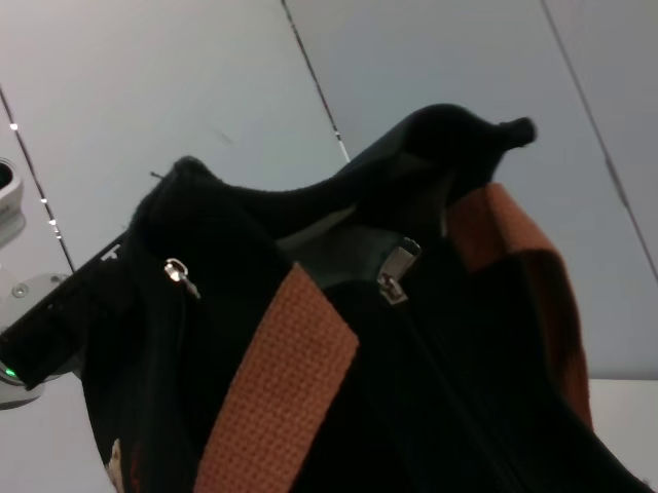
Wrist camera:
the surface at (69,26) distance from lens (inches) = 30.3
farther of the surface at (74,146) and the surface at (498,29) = surface at (74,146)
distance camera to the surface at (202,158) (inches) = 31.9
